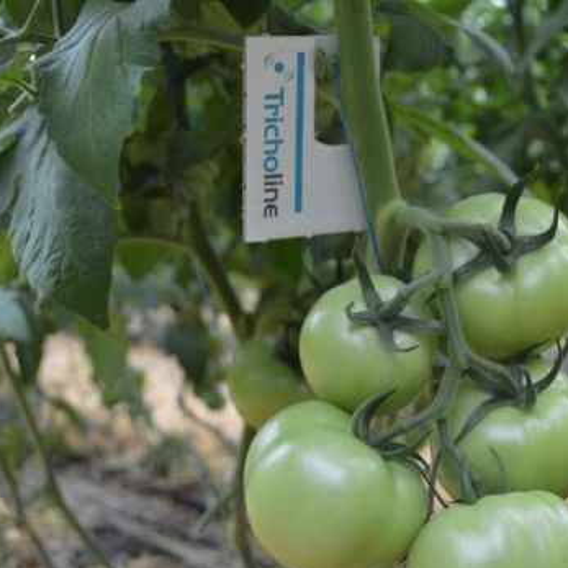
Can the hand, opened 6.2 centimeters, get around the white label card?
yes

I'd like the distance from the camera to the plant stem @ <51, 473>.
about 111.9 centimeters

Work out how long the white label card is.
about 8.9 centimeters

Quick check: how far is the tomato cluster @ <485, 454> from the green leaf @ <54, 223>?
about 19.6 centimeters

